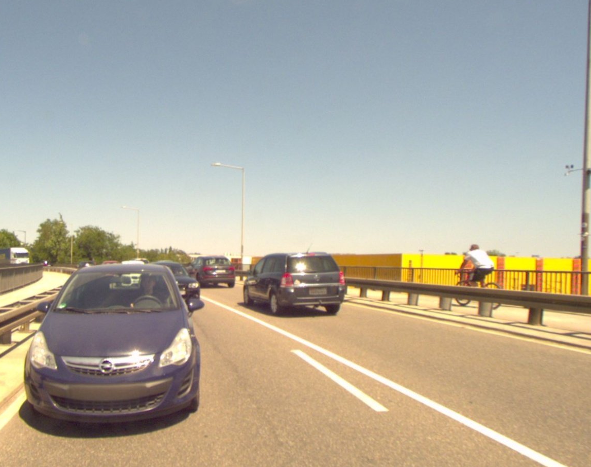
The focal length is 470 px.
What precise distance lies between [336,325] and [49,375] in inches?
334

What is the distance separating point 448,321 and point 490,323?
80 centimetres

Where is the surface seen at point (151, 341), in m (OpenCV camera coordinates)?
(-1.35, 1.01, 4.17)

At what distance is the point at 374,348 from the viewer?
8807 millimetres

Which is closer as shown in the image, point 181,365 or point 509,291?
point 181,365

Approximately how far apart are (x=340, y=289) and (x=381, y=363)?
374 cm

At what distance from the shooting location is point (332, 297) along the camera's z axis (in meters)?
11.2

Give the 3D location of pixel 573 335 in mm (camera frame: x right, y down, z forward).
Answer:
(4963, 1944, 10234)

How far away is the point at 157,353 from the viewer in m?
4.01

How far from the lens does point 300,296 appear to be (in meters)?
11.0

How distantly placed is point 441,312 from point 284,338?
4.95 m

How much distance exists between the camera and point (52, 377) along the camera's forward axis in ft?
11.4

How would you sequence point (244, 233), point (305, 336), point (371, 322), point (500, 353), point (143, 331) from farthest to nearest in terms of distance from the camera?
point (244, 233) > point (371, 322) > point (305, 336) > point (500, 353) > point (143, 331)

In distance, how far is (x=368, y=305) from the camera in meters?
15.4

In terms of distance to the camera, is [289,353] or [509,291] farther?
[509,291]

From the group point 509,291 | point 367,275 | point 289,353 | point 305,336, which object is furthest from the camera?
point 367,275

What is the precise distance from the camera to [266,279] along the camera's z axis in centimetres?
1285

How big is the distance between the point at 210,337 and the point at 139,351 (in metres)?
5.72

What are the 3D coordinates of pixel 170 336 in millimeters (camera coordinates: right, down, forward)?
(-1221, 1004, 4381)

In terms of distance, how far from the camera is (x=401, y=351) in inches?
335

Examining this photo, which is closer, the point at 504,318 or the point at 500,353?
the point at 500,353

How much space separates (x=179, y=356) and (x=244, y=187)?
33.3 metres

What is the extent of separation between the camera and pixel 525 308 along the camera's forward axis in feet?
33.9
